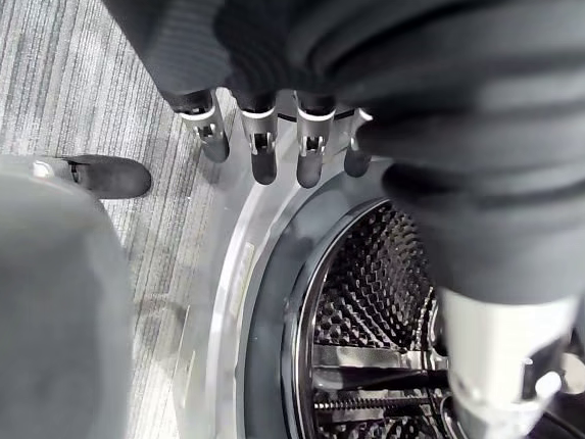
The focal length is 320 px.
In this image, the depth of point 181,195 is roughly 56.1 centimetres.
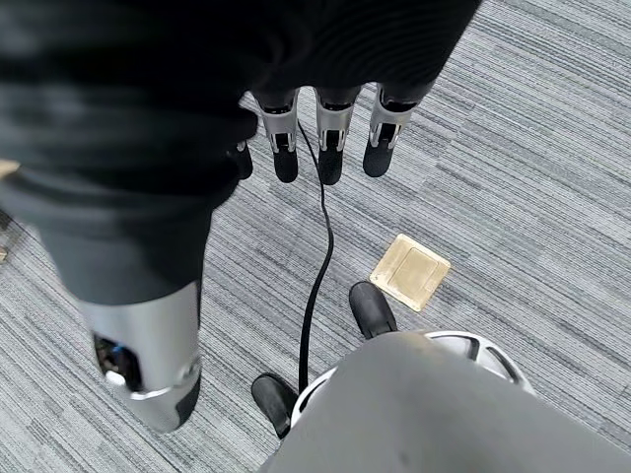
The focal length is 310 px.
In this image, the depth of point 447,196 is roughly 60.1 centimetres.
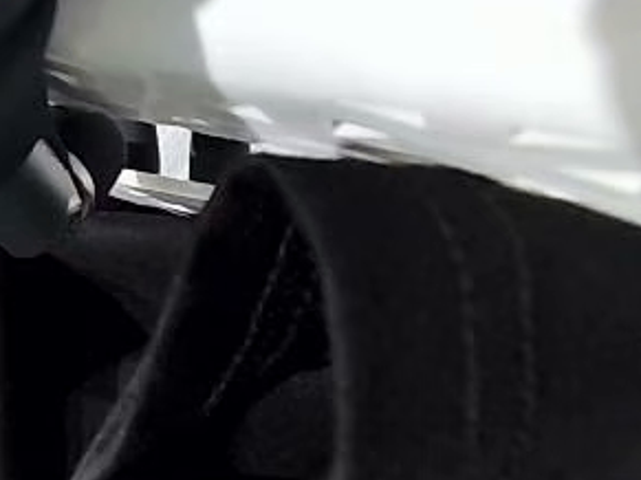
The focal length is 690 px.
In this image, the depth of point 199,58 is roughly 7.0 centimetres.
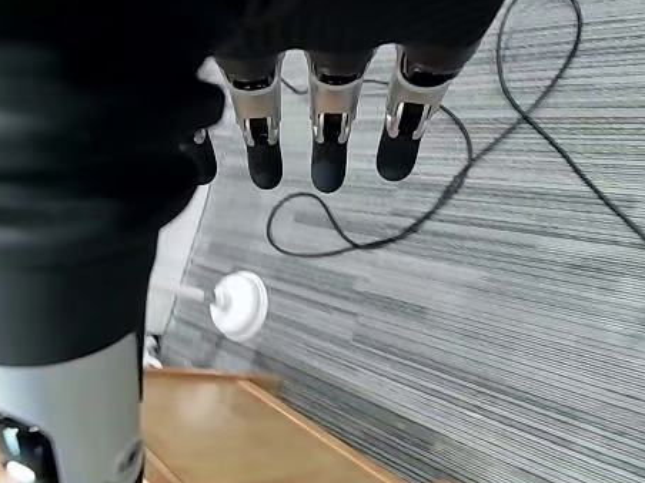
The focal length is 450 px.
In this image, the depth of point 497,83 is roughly 76.4 centimetres.
